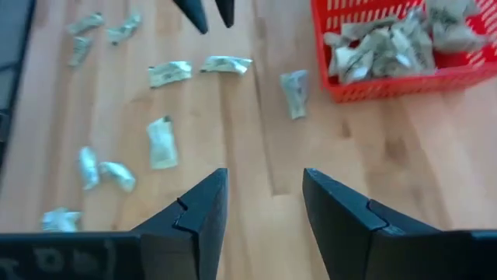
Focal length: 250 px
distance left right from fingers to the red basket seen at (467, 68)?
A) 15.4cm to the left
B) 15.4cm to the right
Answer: B
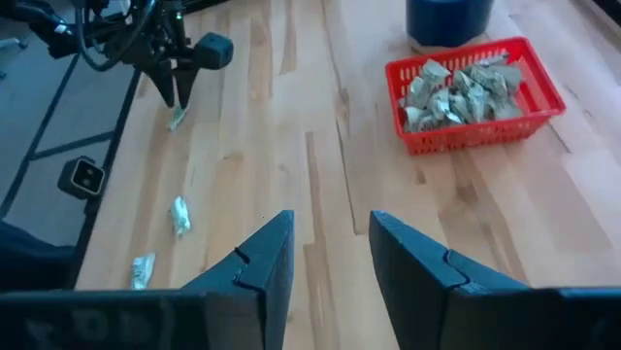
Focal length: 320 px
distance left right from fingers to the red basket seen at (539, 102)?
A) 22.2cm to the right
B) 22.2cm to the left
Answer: A
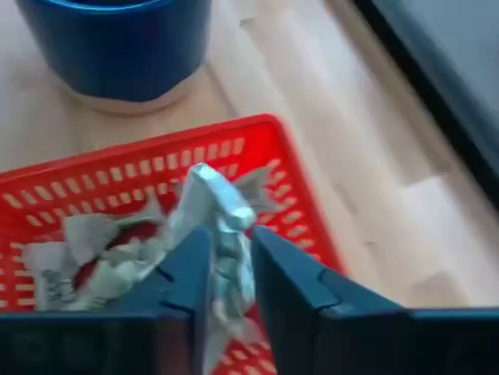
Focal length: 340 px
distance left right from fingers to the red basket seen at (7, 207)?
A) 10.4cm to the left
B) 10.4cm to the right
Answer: A
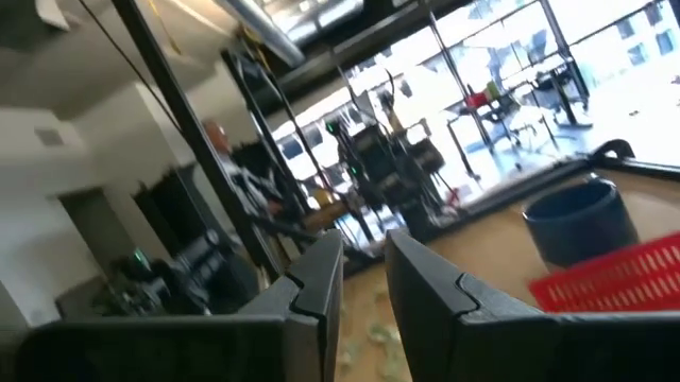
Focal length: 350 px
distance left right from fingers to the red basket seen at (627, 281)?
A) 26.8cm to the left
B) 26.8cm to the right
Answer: B
